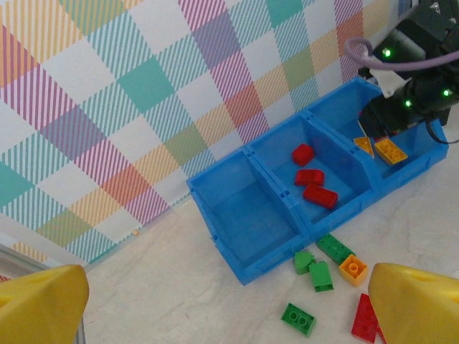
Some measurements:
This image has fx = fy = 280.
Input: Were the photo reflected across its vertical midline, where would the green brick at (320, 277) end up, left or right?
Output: Left.
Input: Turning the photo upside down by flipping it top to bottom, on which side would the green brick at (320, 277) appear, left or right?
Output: Right.
